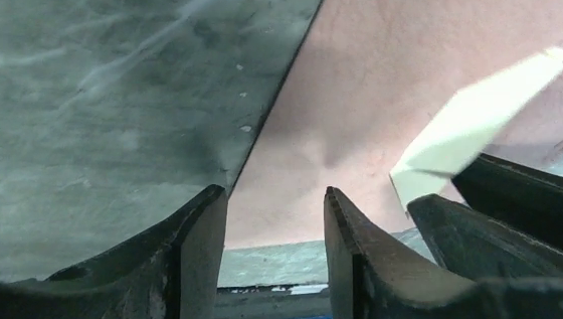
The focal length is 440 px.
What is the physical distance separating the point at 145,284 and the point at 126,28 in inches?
2.16

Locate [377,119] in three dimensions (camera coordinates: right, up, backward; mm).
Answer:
(33, 14, -147)

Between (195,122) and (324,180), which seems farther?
(324,180)

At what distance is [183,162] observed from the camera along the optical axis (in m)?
0.139

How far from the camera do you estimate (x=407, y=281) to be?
0.071 meters

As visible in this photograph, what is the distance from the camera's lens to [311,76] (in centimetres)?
12.2

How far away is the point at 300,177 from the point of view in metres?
0.164

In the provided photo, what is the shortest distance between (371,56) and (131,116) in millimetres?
68

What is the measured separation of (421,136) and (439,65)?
0.037 meters

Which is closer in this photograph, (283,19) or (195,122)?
(283,19)

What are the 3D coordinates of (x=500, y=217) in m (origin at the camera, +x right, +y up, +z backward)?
(0.093, -0.025, -0.183)

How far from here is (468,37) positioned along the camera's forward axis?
0.127 metres

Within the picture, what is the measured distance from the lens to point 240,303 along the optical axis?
0.268 m

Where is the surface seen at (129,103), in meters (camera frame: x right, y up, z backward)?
(-0.039, 0.015, -0.112)

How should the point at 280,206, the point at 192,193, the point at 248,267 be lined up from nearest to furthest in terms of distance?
1. the point at 192,193
2. the point at 280,206
3. the point at 248,267

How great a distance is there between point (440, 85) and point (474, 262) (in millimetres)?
62

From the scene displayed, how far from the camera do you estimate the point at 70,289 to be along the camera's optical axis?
0.206ft

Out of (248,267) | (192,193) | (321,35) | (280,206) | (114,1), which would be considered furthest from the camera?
(248,267)

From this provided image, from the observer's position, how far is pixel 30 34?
8.9 centimetres

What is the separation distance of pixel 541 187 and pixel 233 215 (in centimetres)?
12.0

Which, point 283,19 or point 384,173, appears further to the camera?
point 384,173

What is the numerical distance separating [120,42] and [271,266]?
0.164 metres

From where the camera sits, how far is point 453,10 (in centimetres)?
11.6
